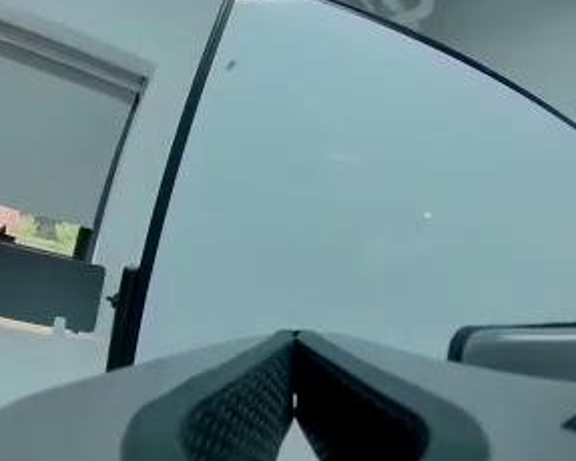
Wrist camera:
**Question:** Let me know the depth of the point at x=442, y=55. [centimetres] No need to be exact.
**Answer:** 53 cm

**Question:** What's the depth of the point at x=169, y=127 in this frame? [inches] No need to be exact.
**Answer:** 42 in

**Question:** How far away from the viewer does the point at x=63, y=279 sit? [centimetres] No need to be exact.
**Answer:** 84 cm

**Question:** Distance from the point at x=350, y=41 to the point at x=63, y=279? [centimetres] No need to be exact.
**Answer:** 104 cm

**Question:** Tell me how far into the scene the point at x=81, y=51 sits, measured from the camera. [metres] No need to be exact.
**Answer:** 0.92 m

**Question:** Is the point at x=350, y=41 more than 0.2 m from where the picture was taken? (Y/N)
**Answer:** Y

